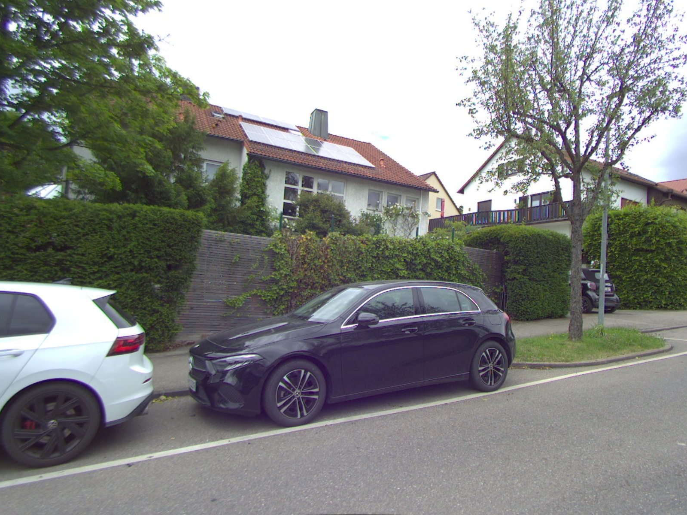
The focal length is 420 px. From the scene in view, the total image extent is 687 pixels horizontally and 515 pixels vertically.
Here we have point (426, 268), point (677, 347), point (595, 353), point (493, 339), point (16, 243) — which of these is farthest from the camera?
point (426, 268)

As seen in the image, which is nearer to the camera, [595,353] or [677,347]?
[595,353]

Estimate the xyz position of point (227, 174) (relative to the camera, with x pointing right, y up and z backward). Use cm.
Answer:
(-405, 278, -1492)

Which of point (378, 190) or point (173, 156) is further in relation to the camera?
point (378, 190)

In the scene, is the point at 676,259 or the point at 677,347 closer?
the point at 677,347

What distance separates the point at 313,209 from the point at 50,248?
9.53m

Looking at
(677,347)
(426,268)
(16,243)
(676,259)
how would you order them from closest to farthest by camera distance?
1. (16,243)
2. (677,347)
3. (426,268)
4. (676,259)

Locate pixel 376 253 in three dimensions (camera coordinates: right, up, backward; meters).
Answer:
(0.84, 0.09, -10.60)

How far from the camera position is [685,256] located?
1713 centimetres

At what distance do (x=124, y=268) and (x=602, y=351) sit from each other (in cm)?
858

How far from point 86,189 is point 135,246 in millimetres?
7727

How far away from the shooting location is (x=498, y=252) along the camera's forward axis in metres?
12.9

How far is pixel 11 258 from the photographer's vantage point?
662cm

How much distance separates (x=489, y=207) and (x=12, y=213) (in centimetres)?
2678

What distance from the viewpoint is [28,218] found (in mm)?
6671

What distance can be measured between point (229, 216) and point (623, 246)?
642 inches

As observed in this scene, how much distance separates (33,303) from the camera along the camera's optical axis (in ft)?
11.5

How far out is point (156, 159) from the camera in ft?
42.2

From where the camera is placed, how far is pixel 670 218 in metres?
17.1

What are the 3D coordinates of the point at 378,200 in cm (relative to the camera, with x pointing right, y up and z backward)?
(165, 254, -1945)

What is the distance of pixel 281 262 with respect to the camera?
9.32 meters

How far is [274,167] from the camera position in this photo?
17.3 metres

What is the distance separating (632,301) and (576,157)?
11.9 metres
